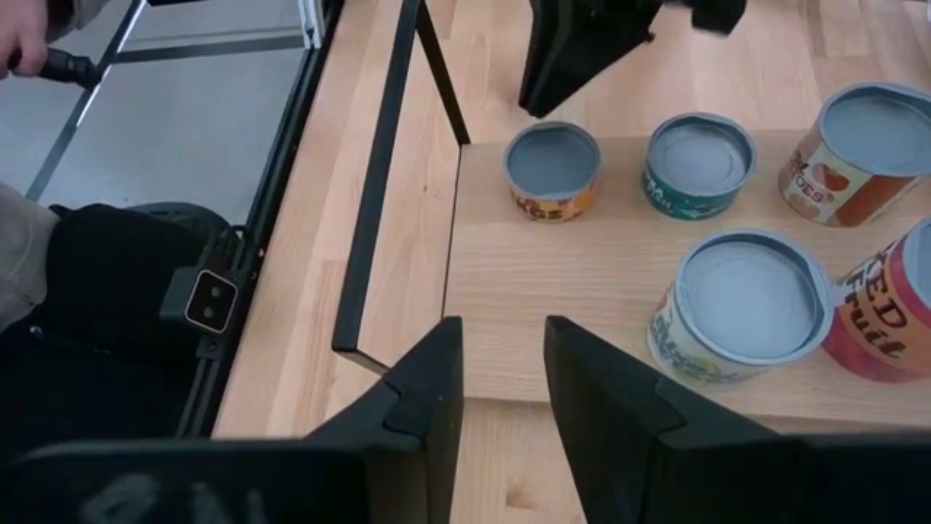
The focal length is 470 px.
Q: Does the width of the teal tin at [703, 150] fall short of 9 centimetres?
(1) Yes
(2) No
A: (1)
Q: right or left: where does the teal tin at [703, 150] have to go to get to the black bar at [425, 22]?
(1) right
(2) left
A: (2)
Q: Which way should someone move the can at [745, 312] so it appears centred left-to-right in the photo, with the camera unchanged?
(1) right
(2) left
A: (2)
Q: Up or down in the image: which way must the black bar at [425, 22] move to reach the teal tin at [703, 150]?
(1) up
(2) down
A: (2)
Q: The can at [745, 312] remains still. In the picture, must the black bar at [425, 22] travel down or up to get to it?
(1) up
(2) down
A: (2)
